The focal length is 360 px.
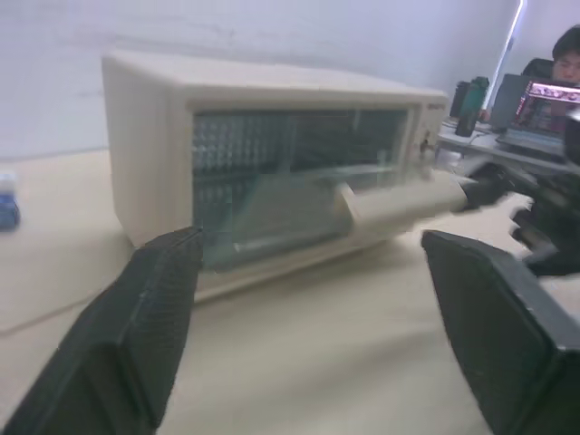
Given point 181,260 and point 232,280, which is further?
point 232,280

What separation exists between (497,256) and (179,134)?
18.3cm

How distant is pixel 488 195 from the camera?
0.314 meters

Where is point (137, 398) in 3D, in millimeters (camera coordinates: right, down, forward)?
(-28, 33, 64)

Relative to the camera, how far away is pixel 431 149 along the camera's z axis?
14.94 inches

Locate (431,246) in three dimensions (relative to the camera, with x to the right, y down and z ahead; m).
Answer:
(0.039, 0.008, 0.098)

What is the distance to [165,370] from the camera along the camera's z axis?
7.2 cm

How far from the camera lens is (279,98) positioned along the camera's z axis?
0.782 ft

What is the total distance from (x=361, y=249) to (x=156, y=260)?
35.5 centimetres

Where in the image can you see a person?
(567, 54)

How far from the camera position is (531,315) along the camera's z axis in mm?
61

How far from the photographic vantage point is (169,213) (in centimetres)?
22.7

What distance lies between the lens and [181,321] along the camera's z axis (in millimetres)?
81

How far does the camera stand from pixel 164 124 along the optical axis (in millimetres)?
210

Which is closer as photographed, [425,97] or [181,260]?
[181,260]

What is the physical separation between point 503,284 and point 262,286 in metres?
0.274

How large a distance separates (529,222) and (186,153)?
271mm

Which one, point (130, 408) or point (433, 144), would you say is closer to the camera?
point (130, 408)
